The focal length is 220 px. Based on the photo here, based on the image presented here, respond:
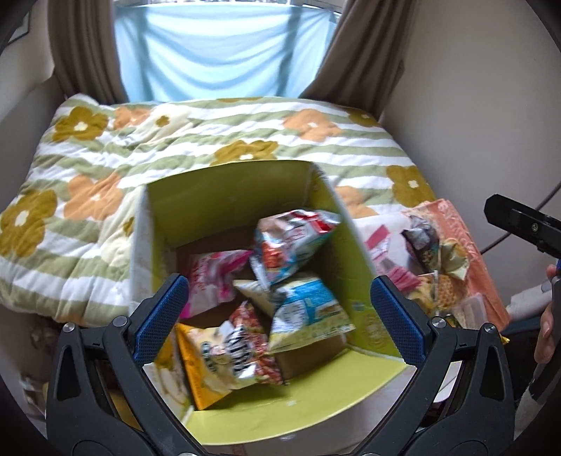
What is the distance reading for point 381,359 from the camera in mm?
201

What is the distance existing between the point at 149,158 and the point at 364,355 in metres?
0.918

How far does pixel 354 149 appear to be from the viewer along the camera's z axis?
37.73 inches

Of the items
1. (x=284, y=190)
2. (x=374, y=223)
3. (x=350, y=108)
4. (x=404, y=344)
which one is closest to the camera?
(x=404, y=344)

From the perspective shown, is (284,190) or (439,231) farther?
(439,231)

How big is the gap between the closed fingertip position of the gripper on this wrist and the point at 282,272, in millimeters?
134

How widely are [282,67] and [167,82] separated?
0.723 m

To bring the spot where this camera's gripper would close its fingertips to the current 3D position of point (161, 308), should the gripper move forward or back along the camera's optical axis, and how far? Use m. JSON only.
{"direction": "back", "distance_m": 0.055}

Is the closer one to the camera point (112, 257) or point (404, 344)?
point (404, 344)

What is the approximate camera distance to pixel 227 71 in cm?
107.2

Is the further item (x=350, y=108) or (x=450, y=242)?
(x=350, y=108)

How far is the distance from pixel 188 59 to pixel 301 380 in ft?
4.817

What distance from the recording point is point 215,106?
3.208 feet

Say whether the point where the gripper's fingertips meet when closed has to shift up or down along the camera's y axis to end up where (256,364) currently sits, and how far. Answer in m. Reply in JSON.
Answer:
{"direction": "down", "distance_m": 0.137}

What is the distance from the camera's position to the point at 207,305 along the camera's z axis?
0.886 ft

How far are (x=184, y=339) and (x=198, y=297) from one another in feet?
0.212

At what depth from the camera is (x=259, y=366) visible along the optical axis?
8.09 inches

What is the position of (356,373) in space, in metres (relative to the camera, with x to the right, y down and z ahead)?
(0.093, 0.191, 0.199)

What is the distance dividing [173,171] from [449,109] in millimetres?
1334

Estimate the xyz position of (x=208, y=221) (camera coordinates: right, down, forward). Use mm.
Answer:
(-119, 8, 342)

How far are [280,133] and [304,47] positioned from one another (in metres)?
0.687

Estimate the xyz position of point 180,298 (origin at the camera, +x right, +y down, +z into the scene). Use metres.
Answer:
(-0.050, 0.041, 0.095)

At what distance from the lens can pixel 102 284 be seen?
1.352 ft

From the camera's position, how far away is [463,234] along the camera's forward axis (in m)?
0.433

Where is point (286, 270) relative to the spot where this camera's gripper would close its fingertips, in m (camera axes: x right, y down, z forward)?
(0.008, 0.033, 0.132)

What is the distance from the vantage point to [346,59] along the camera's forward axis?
1043 mm

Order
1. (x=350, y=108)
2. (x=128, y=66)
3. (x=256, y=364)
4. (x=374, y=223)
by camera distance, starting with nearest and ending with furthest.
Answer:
(x=256, y=364), (x=374, y=223), (x=128, y=66), (x=350, y=108)
